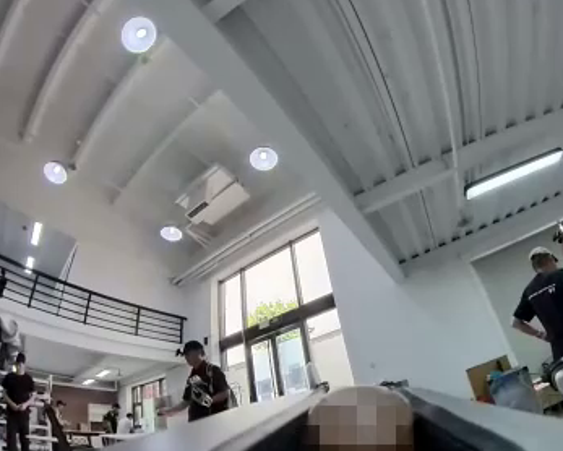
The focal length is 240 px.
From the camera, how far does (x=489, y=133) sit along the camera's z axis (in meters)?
1.797

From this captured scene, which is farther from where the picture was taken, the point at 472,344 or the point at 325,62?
the point at 472,344

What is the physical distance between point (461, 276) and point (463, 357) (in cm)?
128.7

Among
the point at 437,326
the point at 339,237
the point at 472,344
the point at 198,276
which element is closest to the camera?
the point at 472,344

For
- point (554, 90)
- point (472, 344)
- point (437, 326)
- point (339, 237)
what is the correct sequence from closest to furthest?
point (554, 90) < point (472, 344) < point (437, 326) < point (339, 237)

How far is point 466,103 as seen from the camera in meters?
1.610

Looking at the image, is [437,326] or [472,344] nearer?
[472,344]

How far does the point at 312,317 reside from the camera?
15.680ft

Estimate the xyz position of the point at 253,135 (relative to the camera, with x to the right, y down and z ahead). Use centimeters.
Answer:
(-63.1, -192.7, 541.1)

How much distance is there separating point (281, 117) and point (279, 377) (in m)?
4.903

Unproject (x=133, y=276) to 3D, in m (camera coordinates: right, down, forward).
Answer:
(-3.967, 1.196, 6.352)

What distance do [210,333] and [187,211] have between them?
3060 millimetres

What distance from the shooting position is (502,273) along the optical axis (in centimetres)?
269.7

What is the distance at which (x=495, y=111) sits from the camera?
63.27 inches

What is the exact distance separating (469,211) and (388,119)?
152.1 cm

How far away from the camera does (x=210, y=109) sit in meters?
4.976

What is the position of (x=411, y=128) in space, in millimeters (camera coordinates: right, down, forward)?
(1044, -871, 1863)

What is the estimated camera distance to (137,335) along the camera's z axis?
221.27 inches

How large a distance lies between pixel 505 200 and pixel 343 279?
308.9 cm

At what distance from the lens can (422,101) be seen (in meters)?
1.667

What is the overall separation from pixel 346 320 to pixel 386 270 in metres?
1.301

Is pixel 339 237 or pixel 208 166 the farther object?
pixel 208 166

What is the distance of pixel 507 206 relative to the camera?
272.7 cm
